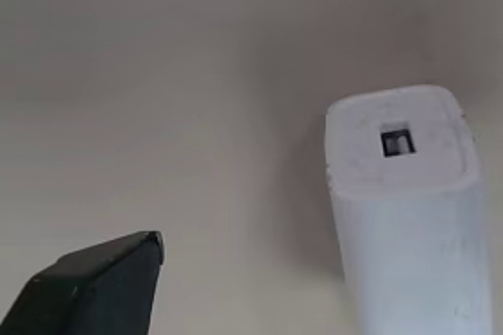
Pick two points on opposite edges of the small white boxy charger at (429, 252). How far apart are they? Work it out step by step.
True span: about 2.1 cm
Opposite edges: (343, 267), (488, 243)
Apparent span = sqrt((488 - 343)^2 + (267 - 243)^2) = 147 px
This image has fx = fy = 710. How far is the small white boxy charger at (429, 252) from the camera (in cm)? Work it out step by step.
Distance from the camera = focal length * true span / apparent span = 710 * 2.1 / 147 = 10.1 cm
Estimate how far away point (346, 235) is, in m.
0.10
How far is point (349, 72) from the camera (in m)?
0.12
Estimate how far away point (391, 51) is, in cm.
11.7
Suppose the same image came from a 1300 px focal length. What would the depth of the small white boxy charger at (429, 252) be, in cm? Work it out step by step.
Distance from the camera = focal length * true span / apparent span = 1300 * 2.1 / 147 = 18.6 cm
